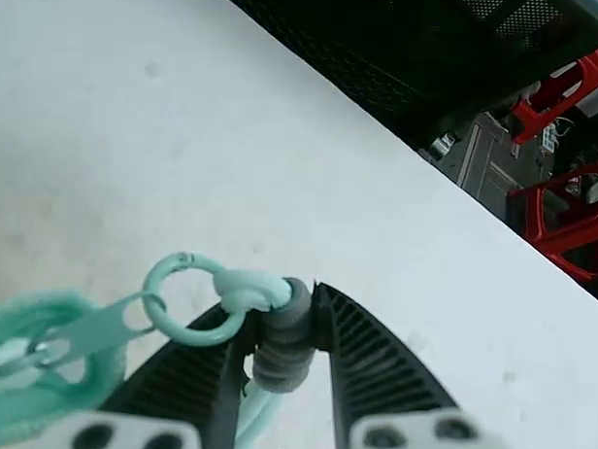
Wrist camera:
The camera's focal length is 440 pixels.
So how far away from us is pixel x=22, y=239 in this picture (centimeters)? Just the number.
27.3
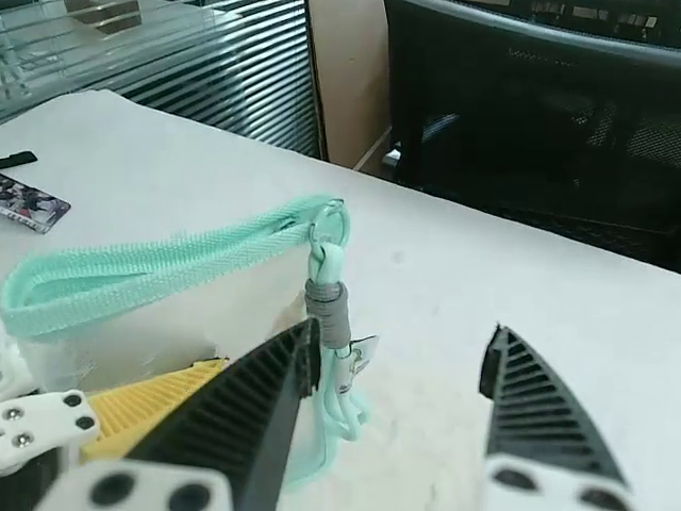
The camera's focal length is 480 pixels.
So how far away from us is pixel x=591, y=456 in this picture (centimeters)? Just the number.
8.0
